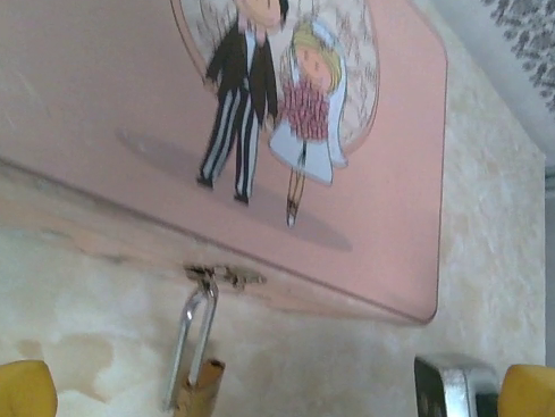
How much larger is the depth of the padlock at <195, 390> than that of the pink tin at <87, 72>? No need to be exact. Tell me briefly. Roughly 0.07m farther from the camera.
Is the spot at pixel <210, 303> in front of the spot at pixel <546, 109>, as seen from the camera? Yes
Estimate how far from the lens the spot at pixel <274, 308> is. No need to be exact. Tell me briefly. 0.26m from the camera.
how far away is the spot at pixel <548, 64> from the camera in this shot
No need to be exact. Tell me briefly. Roughly 0.55m.
Which one is deeper in the image, the spot at pixel <123, 119> or the spot at pixel <329, 367>? Tell me briefly. Looks like the spot at pixel <329, 367>.
Give me the range from the camera to the spot at pixel <370, 383>. No need to be exact. Answer in a sentence. The spot at pixel <370, 383> sits about 0.32m away.
